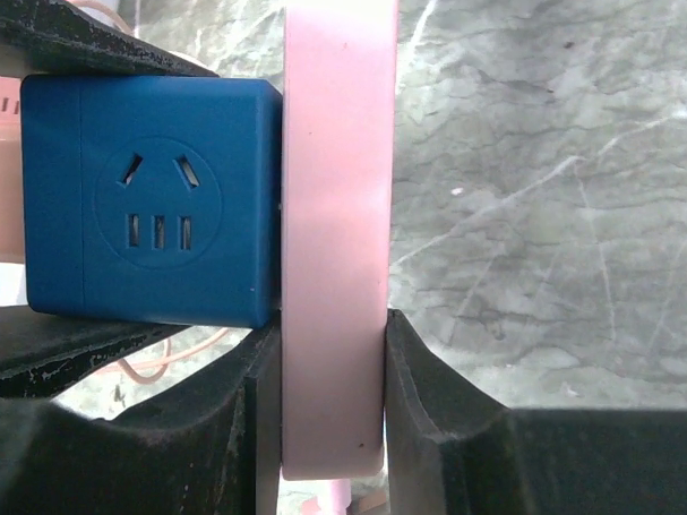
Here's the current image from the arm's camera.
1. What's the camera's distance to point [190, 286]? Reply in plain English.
Point [190, 286] sits 0.115 meters from the camera.
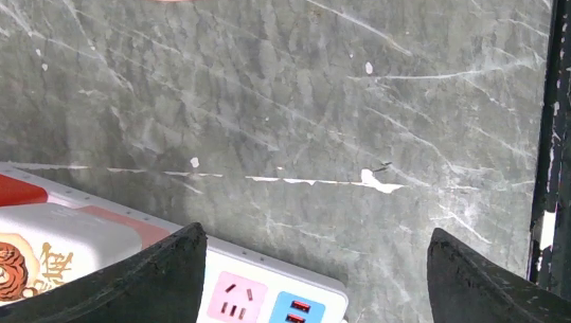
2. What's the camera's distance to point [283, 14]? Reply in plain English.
Point [283, 14] sits 0.332 meters from the camera.
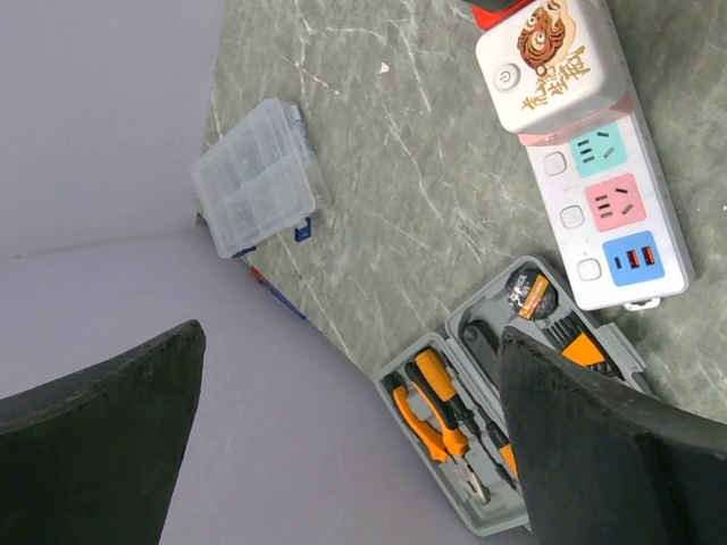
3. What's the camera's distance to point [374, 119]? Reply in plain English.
Point [374, 119] sits 0.505 meters from the camera.
